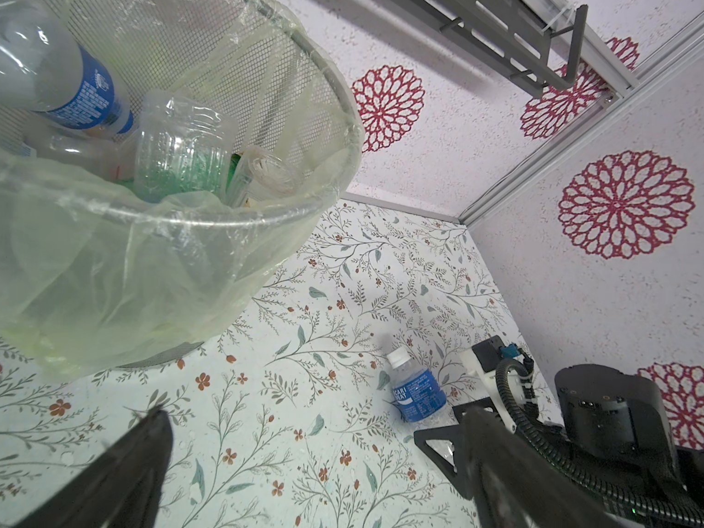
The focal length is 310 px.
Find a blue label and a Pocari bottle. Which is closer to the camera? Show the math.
Blue label: at (419, 397), depth: about 41.1 cm
Pocari bottle: at (2, 46), depth: about 18.2 cm
Depths: 18.2 < 41.1
Answer: Pocari bottle
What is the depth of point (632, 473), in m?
0.252
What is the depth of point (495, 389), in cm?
34.2
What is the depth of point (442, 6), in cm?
35.7
